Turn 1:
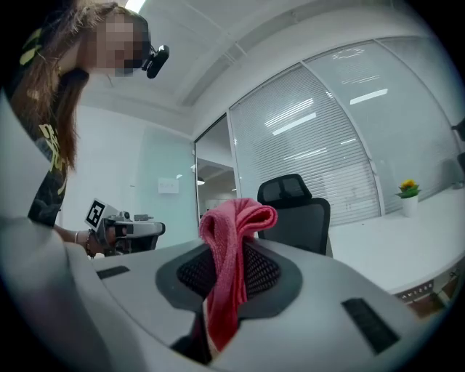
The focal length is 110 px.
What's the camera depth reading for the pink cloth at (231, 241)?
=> 7.8 cm
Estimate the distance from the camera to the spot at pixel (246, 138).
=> 114.4 cm
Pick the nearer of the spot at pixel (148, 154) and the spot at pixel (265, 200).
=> the spot at pixel (265, 200)
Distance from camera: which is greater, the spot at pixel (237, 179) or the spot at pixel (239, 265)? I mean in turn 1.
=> the spot at pixel (237, 179)
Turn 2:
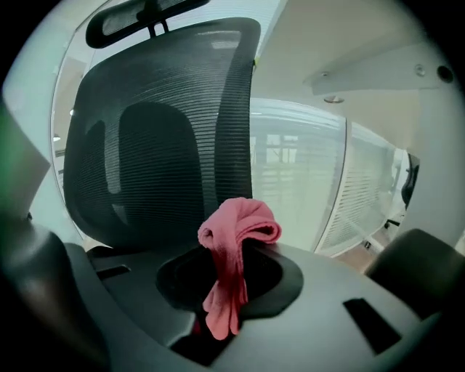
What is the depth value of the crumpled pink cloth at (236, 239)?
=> 8.3 cm
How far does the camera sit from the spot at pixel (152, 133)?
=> 12.6 cm
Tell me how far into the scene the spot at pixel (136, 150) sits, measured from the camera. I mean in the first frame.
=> 115.9 cm
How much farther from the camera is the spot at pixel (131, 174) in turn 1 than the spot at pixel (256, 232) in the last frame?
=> 98.1 cm
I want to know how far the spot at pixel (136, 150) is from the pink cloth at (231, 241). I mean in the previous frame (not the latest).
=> 176.8 cm
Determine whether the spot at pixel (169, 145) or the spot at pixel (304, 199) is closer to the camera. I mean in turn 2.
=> the spot at pixel (169, 145)
